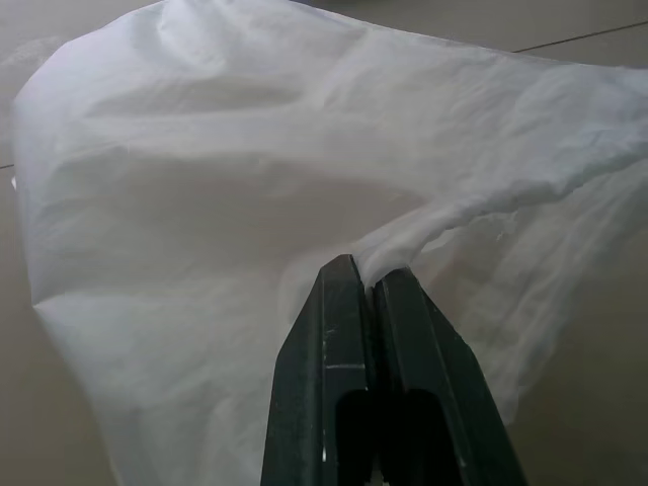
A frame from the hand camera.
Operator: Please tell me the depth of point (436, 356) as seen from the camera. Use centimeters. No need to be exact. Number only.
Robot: 6
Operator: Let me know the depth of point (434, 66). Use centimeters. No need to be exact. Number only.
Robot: 14
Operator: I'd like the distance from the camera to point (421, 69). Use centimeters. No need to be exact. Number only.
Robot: 14
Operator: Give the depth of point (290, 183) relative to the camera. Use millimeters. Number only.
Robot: 123
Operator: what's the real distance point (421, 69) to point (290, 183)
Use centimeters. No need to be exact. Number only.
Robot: 6
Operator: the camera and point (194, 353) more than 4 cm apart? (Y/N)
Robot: Y
